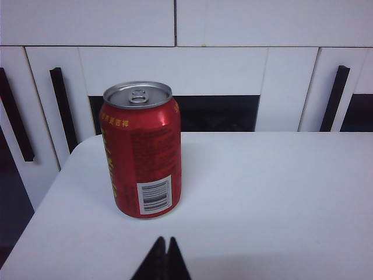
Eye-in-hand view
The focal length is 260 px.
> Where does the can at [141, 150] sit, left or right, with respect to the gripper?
Pretty sure it's left.
